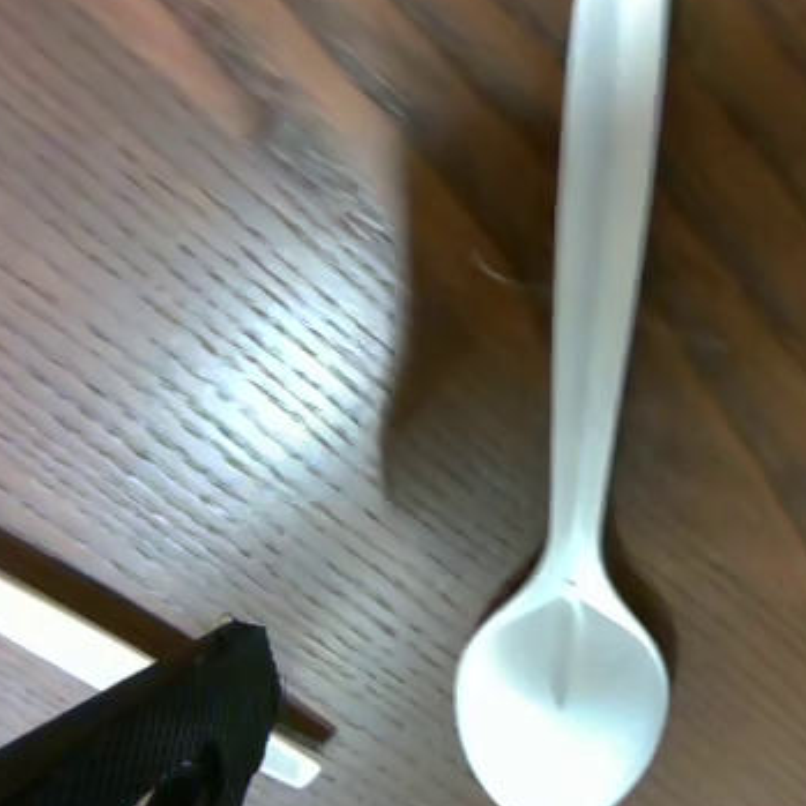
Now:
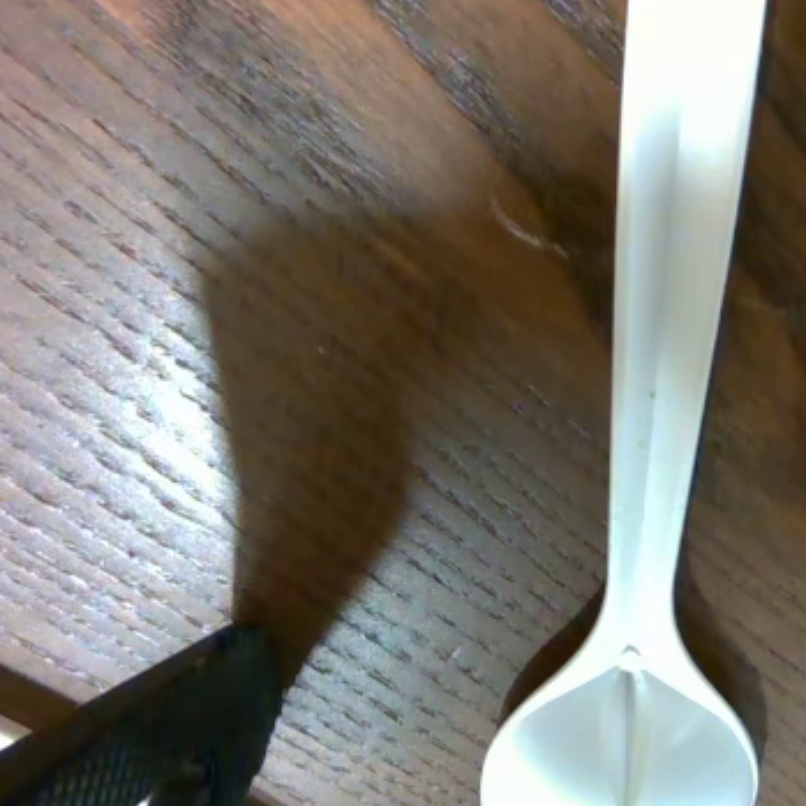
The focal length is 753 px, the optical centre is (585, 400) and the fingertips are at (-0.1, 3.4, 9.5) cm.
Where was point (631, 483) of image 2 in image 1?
[569, 453]
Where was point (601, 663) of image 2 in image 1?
[547, 593]
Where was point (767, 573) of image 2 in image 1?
[673, 530]
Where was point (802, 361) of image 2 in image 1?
[694, 369]
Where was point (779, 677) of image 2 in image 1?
[687, 612]
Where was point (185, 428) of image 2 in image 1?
[251, 406]
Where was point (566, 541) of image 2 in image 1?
[523, 497]
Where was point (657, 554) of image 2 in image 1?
[588, 506]
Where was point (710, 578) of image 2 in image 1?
[630, 532]
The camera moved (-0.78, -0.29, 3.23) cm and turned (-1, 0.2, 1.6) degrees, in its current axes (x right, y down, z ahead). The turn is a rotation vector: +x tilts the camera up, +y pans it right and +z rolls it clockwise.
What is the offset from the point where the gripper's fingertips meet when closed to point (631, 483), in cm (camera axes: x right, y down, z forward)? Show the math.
Same point in image 1: (569, 453)
Lens distortion: small
Without the rotation = (569, 453) rotated by (1, -0.2, -1.6) degrees = (568, 440)
Disparity in x = 568 − 631 = -63 px
Pixels from centre = 568 − 585 = -17 px
Depth = (focal length × move right − pixels from centre × move ahead) / disparity = (753 × (-0.78) − (-17) × 3.23) / (-63) = (-587.34 − (-54.91)) / (-63) = -532.43 / (-63) = 8.5 cm
Right of the camera = (x − centre x) × depth / focal length = (631 − 585) × 8.5 / 753 = 0.5 cm
Down from the camera = (y − centre y) × depth / focal length = (483 − 400) × 8.5 / 753 = 0.9 cm
From the fingertips = (right, down, depth) − fingertips = (0.5, 0.9, 8.5) − (-0.1, 3.4, 9.5) = (0.6, -2.5, -1.0) cm
Would the fingertips close on that exact spot? no
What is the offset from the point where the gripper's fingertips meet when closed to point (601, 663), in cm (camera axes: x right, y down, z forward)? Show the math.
Same point in image 1: (547, 593)
Lens distortion: small
Without the rotation = (547, 593) rotated by (1, -0.2, -1.6) degrees = (550, 580)
Disparity in y = 580 − 663 = -83 px
Pixels from centre = 580 − 400 = 180 px
Depth = (focal length × move down − pixels from centre × move ahead) / disparity = (753 × (-0.29) − 180 × 3.23) / (-83) = (-218.37 − 581.4) / (-83) = -799.77 / (-83) = 9.6 cm
Right of the camera = (x − centre x) × depth / focal length = (601 − 585) × 9.6 / 753 = 0.2 cm
Down from the camera = (y − centre y) × depth / focal length = (663 − 400) × 9.6 / 753 = 3.4 cm
From the fingertips = (right, down, depth) − fingertips = (0.2, 3.4, 9.6) − (-0.1, 3.4, 9.5) = (0.3, 0.0, 0.1) cm
Would the fingertips close on that exact spot? yes
